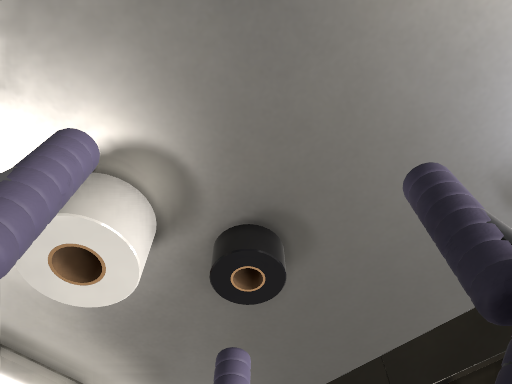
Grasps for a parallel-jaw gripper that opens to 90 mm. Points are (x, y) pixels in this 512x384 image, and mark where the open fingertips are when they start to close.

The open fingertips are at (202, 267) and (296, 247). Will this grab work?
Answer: Yes

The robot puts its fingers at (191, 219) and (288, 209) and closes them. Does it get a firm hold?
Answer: No

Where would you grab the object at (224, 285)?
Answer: [[198, 257], [297, 258]]

